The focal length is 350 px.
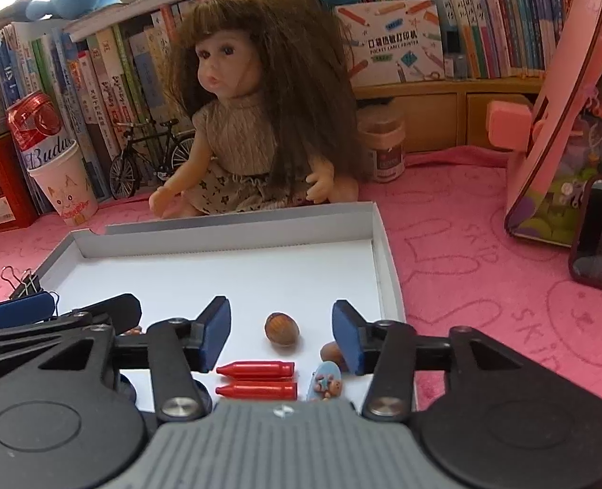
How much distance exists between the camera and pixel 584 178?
0.202 meters

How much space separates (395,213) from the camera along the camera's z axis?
32.2 cm

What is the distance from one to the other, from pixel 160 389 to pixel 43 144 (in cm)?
41.9

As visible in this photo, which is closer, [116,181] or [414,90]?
[414,90]

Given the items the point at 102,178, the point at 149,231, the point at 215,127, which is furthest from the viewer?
the point at 102,178

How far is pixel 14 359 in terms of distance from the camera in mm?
82

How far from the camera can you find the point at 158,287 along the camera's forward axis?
27.8 centimetres

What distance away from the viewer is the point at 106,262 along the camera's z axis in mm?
315

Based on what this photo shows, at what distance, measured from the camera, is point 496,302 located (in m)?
0.215

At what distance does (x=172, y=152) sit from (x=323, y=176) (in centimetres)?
23.4

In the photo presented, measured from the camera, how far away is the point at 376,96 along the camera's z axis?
14.47 inches

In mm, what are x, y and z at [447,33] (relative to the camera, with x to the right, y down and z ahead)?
(174, -239, 332)

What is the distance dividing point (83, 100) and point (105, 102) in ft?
0.114

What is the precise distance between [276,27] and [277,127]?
0.092m

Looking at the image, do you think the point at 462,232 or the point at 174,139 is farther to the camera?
the point at 174,139

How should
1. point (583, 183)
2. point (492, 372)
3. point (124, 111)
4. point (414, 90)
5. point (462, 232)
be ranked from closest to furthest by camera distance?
point (492, 372) < point (583, 183) < point (462, 232) < point (414, 90) < point (124, 111)

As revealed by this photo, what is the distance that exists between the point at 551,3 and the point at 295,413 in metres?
0.553

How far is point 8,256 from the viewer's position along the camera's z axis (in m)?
0.367

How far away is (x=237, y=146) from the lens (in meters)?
0.333

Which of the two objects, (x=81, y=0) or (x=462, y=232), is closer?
(x=462, y=232)

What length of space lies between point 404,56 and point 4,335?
1.381 feet

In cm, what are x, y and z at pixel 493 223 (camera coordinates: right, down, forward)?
(17.1, -1.6, 28.2)

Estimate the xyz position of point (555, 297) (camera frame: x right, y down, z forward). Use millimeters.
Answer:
(181, 41, 203)
